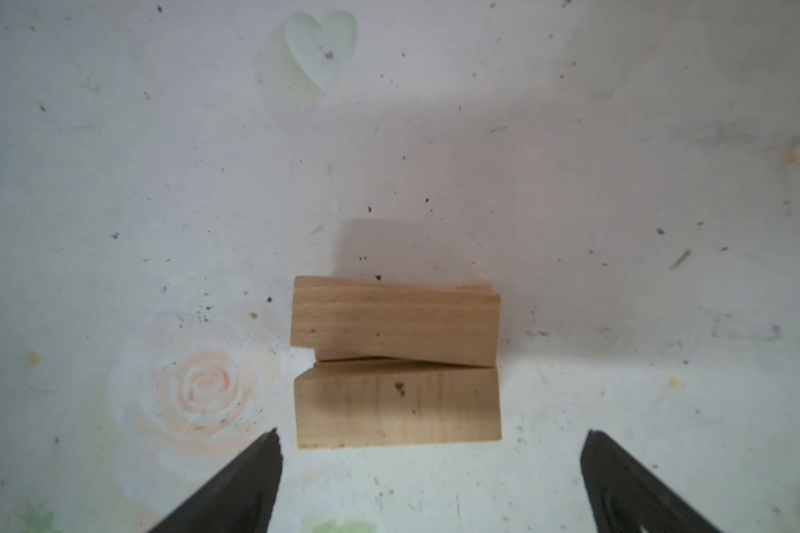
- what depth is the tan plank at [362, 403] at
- ~112 millimeters
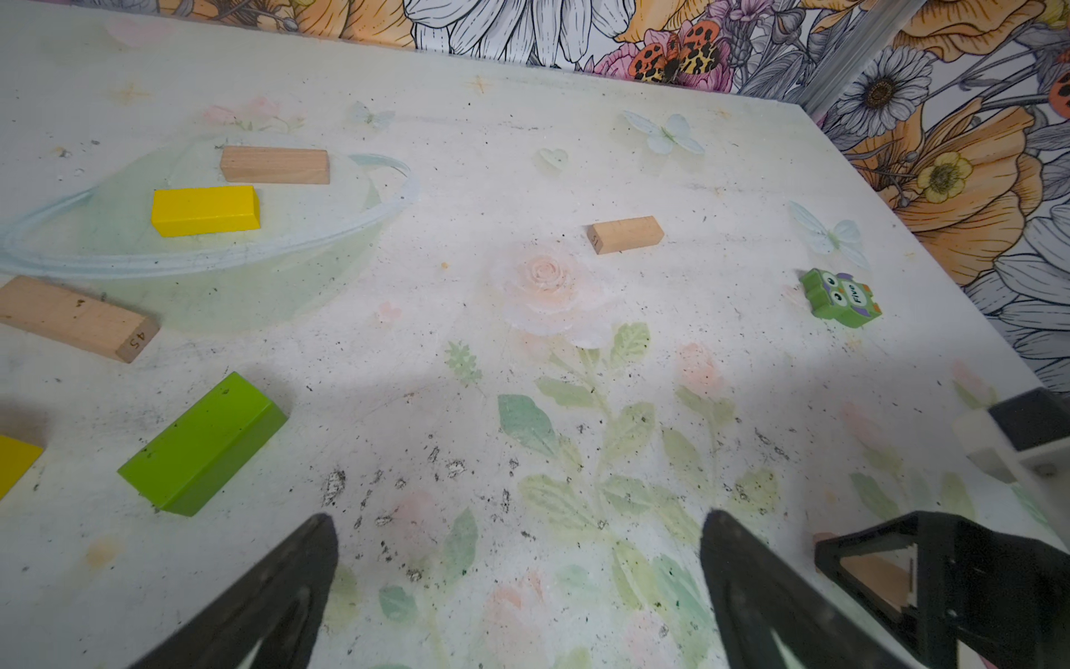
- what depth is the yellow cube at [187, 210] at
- ~267 millimeters
